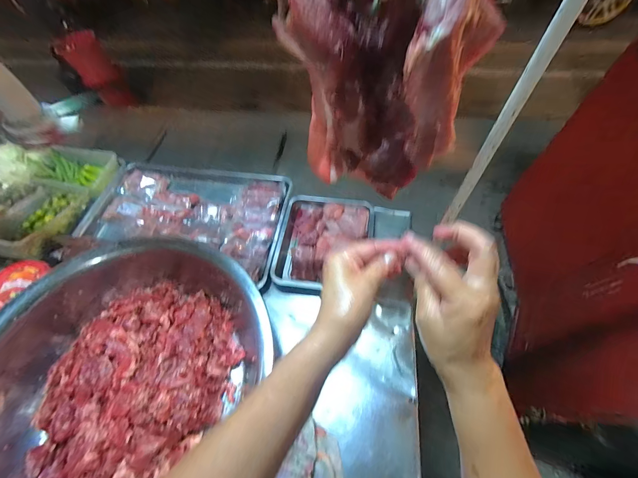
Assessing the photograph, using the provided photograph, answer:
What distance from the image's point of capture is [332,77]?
13.48 inches

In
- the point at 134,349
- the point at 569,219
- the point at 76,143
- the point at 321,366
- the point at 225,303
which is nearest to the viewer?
the point at 321,366

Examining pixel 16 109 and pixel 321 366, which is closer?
pixel 321 366

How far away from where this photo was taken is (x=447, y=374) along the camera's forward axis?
26.7cm

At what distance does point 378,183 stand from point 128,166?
87.3 centimetres

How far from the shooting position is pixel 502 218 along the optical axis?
5.273 ft

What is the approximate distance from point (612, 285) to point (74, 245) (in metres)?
1.499

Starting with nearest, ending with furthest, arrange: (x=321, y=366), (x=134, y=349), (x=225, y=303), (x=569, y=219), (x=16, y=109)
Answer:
(x=321, y=366) → (x=16, y=109) → (x=134, y=349) → (x=225, y=303) → (x=569, y=219)

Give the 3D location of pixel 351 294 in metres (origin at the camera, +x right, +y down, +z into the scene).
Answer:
(0.031, 0.053, 0.283)

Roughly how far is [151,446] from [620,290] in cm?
120.3

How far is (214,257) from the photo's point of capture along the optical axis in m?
0.700

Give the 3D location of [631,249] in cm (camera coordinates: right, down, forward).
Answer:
(88.1, 2.9, 83.7)

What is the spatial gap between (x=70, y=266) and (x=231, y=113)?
1.829 metres

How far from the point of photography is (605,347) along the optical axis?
2.760ft

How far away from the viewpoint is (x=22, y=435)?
63.2cm

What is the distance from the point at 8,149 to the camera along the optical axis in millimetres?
958

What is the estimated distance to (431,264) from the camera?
26.9 centimetres

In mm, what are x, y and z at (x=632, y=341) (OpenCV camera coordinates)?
(827, 271, 783)

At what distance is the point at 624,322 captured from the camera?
31.63 inches

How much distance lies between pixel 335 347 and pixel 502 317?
1.456 m

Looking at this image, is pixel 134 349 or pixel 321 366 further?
pixel 134 349

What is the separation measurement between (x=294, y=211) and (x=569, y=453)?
1314 mm

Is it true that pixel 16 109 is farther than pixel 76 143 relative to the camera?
No
